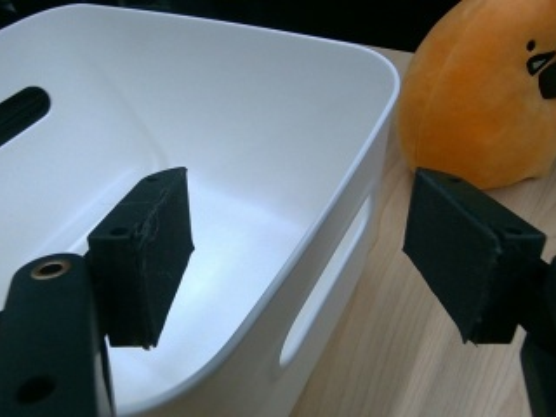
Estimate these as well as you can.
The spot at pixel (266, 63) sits 0.234 m from the camera.
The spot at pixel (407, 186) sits 0.319 m from the camera.
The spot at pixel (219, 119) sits 0.280 m from the camera.
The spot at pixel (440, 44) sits 0.245 m from the camera.
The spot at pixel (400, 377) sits 0.220 m from the camera.
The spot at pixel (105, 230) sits 0.074 m from the camera.
